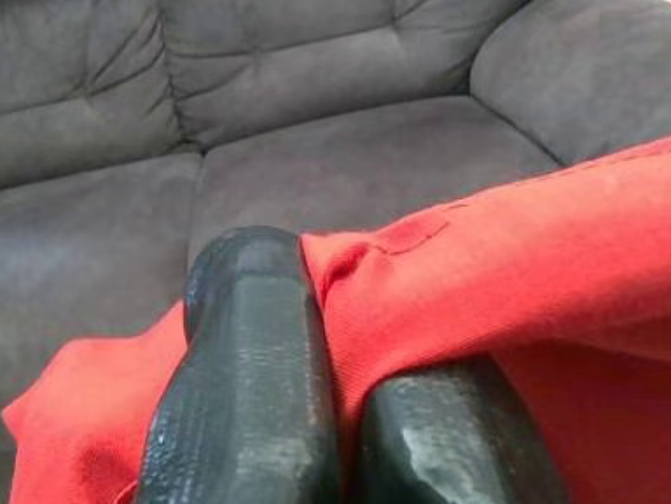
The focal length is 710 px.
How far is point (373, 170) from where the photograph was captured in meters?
0.894

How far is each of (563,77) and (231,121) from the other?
19.57 inches

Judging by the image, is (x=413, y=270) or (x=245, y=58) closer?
(x=413, y=270)

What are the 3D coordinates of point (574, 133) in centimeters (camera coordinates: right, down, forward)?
(27.8, -14.0, 85.3)

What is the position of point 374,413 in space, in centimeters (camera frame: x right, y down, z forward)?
(0.3, 1.4, 6.2)

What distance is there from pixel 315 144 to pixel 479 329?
3.091ft

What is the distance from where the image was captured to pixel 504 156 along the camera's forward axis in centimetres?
88.7

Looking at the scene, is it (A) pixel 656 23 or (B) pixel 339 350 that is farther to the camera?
(A) pixel 656 23

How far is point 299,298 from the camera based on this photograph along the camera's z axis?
6.7 centimetres

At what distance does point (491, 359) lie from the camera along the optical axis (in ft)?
0.215

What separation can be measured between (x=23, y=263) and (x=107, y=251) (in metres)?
0.109

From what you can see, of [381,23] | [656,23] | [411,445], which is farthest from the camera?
[381,23]

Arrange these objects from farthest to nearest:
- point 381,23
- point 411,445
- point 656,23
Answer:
point 381,23 → point 656,23 → point 411,445

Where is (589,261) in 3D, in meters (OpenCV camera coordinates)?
(0.023, 0.001, 0.066)

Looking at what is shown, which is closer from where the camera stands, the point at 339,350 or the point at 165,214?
the point at 339,350

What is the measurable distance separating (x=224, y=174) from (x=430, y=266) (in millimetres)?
934

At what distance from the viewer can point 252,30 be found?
1081 mm

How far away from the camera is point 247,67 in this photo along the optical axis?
3.590 ft

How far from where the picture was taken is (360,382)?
2.52 inches

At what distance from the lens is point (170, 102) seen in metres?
1.117

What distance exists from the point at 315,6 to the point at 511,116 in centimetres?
34.6

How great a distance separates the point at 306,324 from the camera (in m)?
0.064

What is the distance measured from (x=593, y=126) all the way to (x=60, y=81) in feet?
2.552
